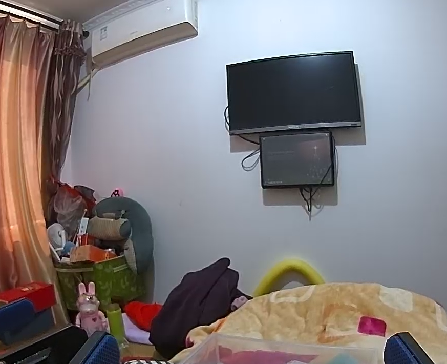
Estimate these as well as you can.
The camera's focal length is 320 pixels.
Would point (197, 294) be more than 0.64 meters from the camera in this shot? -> yes
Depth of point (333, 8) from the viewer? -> about 1.66 meters
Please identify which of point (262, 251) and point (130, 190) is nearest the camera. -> point (262, 251)
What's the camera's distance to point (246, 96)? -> about 1.77 meters
